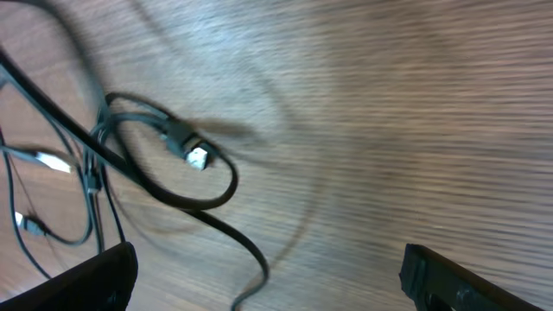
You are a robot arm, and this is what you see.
Prompt: Depth reading at the spot at pixel column 501, row 49? (in centimeters)
Response: 9.0 cm

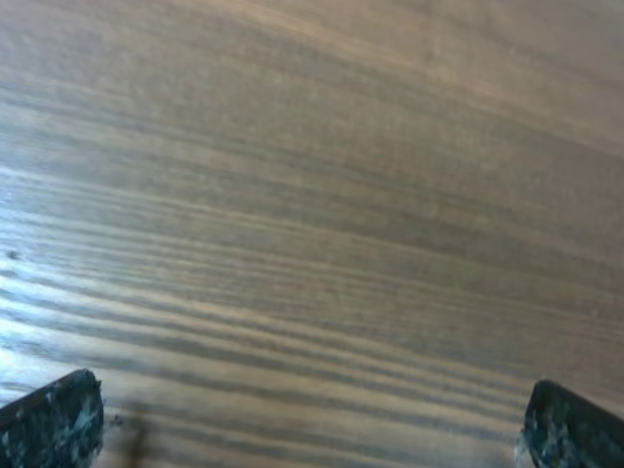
Prompt: Depth reading at the spot at pixel column 327, row 19? (in centimeters)
Response: 20.3 cm

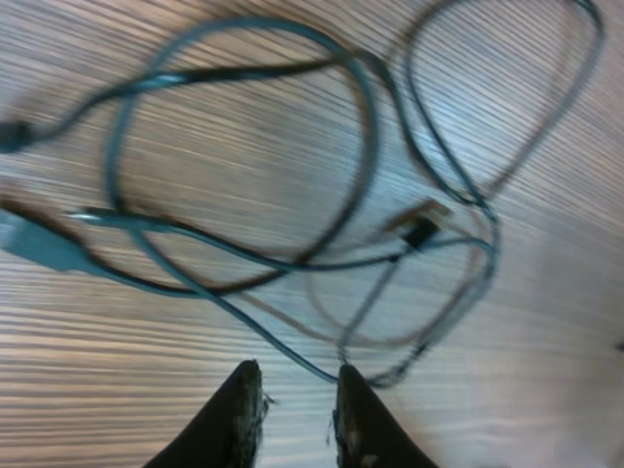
Prompt: Depth reading at the spot at pixel column 566, row 72? (in centimeters)
Response: 22.0 cm

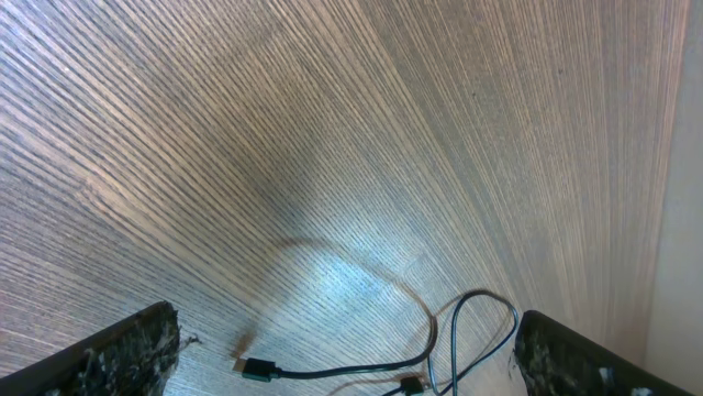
Prompt: Depth reading at the spot at pixel column 676, row 351? (in centimeters)
Response: 64.2 cm

